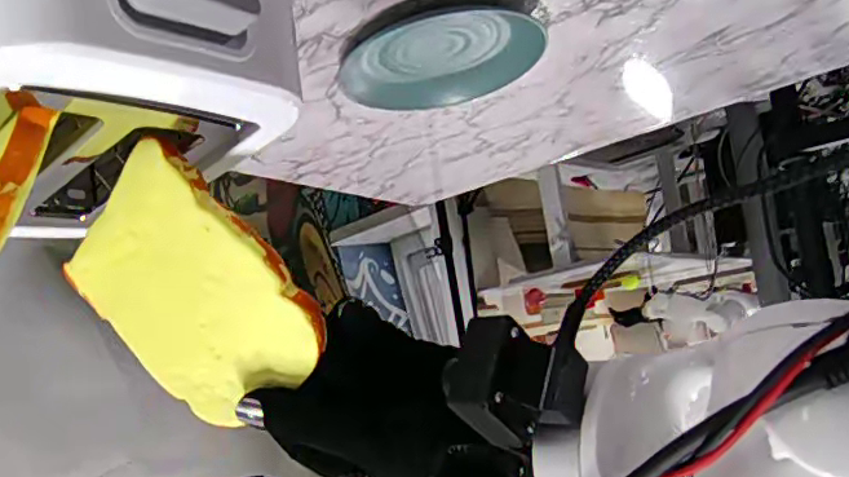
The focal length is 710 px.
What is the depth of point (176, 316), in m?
0.35
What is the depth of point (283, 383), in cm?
34.7
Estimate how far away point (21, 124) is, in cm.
26.0
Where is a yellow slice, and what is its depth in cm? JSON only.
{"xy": [178, 274], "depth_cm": 33.5}
